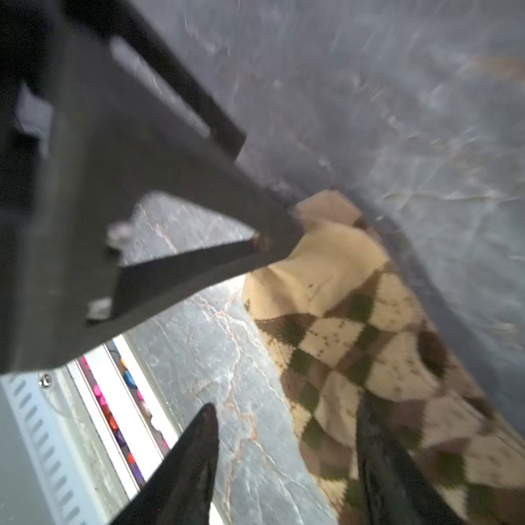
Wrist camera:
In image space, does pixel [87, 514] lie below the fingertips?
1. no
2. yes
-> 2
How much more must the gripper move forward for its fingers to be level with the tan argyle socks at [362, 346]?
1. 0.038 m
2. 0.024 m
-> 1
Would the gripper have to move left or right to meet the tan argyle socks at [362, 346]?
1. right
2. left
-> 1
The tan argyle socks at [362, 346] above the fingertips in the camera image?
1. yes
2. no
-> 1
